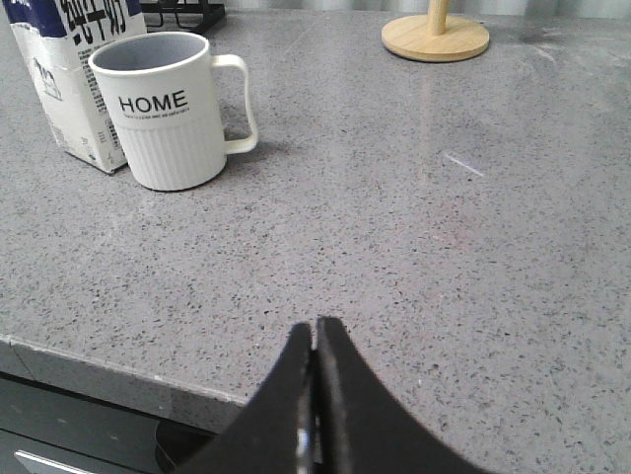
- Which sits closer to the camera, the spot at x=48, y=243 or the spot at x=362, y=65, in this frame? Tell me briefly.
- Closer: the spot at x=48, y=243
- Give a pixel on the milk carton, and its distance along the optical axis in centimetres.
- x=69, y=88, 34 cm
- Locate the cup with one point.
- x=163, y=109
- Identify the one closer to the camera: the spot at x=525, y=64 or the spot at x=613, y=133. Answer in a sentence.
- The spot at x=613, y=133 is in front.
